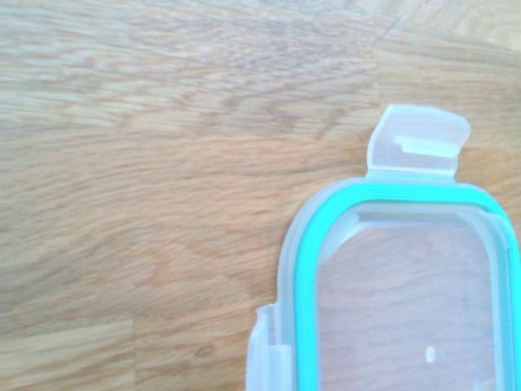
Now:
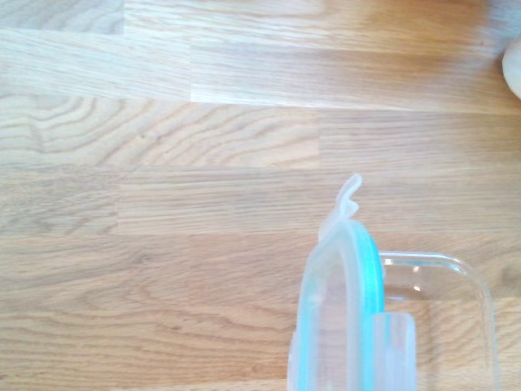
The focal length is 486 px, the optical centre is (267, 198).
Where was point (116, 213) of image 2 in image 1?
[378, 104]
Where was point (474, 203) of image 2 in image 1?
out of view
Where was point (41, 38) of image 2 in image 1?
out of view
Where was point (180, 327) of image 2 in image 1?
[467, 298]
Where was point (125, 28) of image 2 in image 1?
out of view
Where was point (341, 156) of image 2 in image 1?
out of view
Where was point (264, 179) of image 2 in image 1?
out of view
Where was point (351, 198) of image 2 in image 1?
out of view
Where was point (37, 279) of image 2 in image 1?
[283, 228]
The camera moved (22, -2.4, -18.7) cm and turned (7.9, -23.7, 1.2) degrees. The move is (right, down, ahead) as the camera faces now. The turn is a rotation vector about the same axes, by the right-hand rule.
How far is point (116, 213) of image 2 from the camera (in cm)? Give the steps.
Same point in image 1: (378, 104)
Lens distortion: small
Corrected for the turn = (378, 104) rotated by (-7.9, 23.7, -1.2) degrees = (621, 156)
Parallax in x = 621 - 116 = 505 px
Pixels from centre = 621 - 267 = 354 px
Depth = (focal length · move right - pixels from centre · move ahead) / parallax = (486 · 22 - 354 · (-18.7)) / 505 = (10692 - (-6619.8)) / 505 = 17311.8 / 505 = 34.3 cm
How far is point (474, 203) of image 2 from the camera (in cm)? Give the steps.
Same point in image 1: out of view, so can't triangulate
Depth ≈ 39.9 cm
